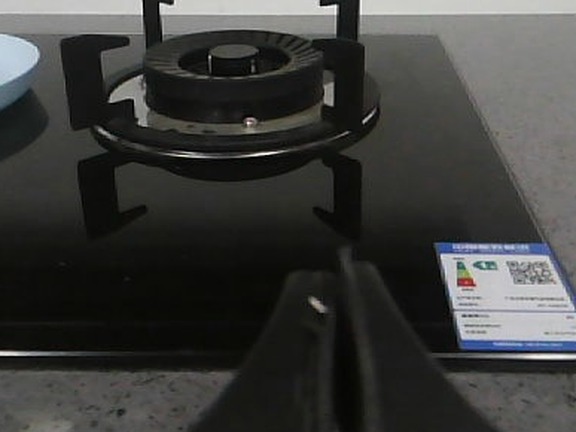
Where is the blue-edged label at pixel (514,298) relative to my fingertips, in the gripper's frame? 6.6 cm right, 8.0 cm down, 12.8 cm forward
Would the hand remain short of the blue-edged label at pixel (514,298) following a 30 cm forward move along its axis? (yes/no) No
